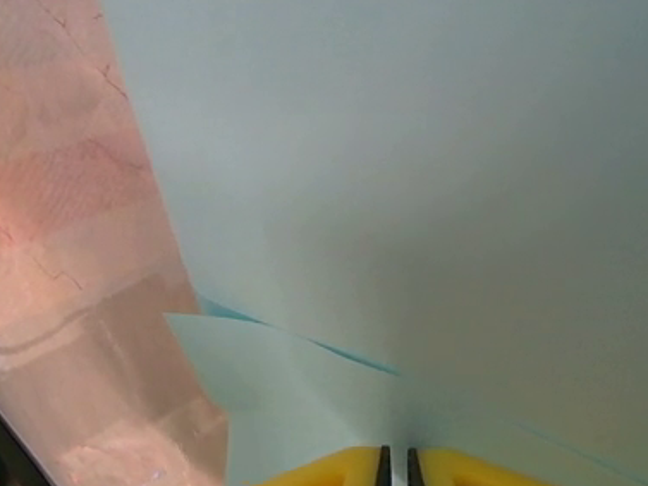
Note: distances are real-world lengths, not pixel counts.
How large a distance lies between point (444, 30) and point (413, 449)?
5.3cm

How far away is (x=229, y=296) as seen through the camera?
11.9 centimetres

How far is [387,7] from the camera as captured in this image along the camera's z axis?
0.219 ft

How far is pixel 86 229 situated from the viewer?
161 millimetres

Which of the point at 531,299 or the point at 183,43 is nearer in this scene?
the point at 531,299

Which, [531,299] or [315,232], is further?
[315,232]

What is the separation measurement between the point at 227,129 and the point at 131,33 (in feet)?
0.09

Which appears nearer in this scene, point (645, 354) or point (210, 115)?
point (645, 354)

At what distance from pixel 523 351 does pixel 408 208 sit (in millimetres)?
20

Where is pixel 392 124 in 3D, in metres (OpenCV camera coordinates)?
(0.007, -0.013, 0.072)

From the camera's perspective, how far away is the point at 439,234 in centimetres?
7.3

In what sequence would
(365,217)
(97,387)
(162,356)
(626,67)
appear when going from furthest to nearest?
(97,387) > (162,356) > (365,217) > (626,67)

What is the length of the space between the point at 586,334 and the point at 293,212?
1.75 inches

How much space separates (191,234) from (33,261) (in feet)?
0.36

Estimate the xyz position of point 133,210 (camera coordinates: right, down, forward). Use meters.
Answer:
(-0.037, -0.006, 0.137)

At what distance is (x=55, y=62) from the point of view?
0.14 metres

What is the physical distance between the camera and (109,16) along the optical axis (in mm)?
113

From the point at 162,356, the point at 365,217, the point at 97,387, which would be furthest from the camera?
the point at 97,387

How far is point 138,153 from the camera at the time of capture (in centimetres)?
12.5

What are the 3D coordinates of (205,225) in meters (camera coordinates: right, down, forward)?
(-0.019, -0.003, 0.115)

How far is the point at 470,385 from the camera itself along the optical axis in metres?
0.08

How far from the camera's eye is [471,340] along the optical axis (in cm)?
7.6

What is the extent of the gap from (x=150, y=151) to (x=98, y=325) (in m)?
0.08
